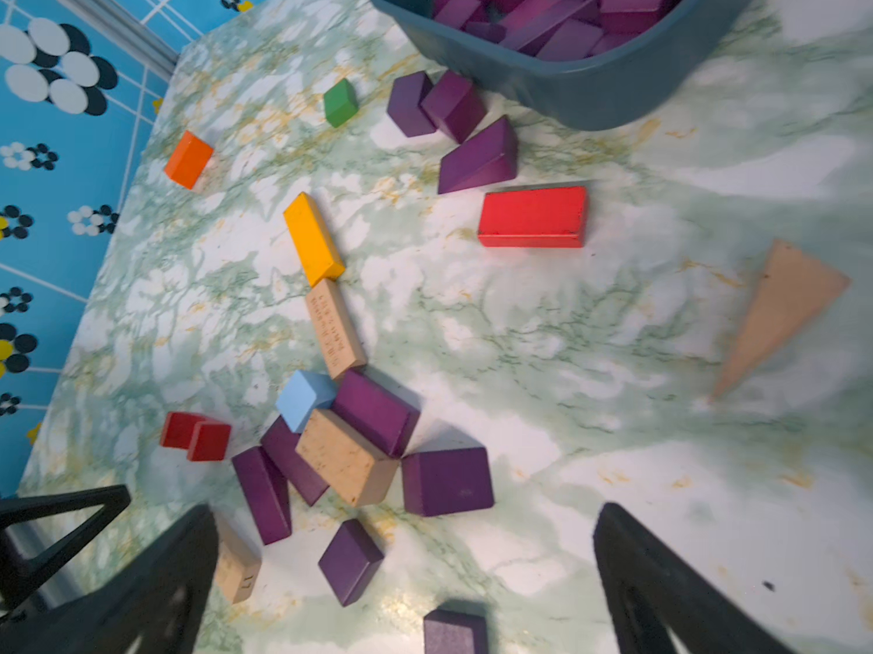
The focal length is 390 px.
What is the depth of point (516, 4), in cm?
27.9
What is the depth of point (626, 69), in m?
0.18
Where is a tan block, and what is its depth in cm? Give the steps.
Position in the image: (344, 458)
Edge pixels: (305, 430), (386, 492)
Size in pixels = √((386 − 305)² + (492 − 430)²) = 102 px
True size ≈ 6.3 cm
Distance = focal length × true size ÷ size in pixels = 390 × 6.3 ÷ 102 = 24.1 cm
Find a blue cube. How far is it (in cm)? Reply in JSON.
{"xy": [309, 392], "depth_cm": 26.2}
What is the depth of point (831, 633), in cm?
14.0
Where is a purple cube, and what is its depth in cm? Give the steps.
Position in the image: (351, 559)
Edge pixels: (326, 548), (372, 576)
Size in pixels = √((372 − 326)² + (576 − 548)²) = 54 px
True size ≈ 3.2 cm
Distance = focal length × true size ÷ size in pixels = 390 × 3.2 ÷ 54 = 23.1 cm
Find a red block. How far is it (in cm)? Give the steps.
Position in the image: (526, 217)
Edge pixels: (481, 217), (585, 217)
Size in pixels = 585 − 481 = 104 px
True size ≈ 5.8 cm
Distance = focal length × true size ÷ size in pixels = 390 × 5.8 ÷ 104 = 21.8 cm
